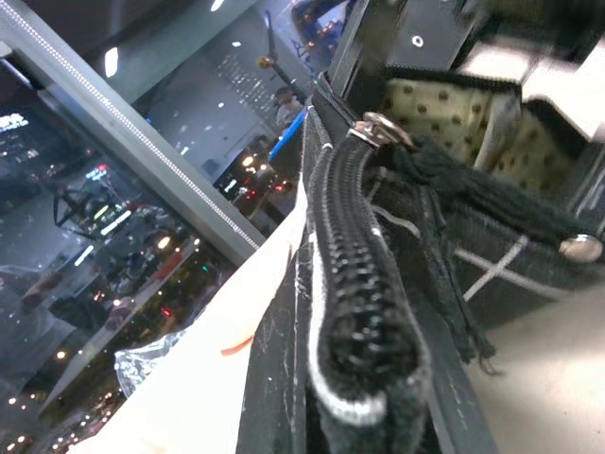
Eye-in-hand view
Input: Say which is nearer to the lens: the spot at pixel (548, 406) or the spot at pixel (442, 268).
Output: The spot at pixel (442, 268)
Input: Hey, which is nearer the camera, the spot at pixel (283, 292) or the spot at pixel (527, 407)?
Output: The spot at pixel (283, 292)
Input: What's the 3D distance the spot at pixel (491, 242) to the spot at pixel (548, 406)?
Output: 69 millimeters
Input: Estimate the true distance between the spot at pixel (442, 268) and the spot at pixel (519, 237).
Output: 21 millimeters
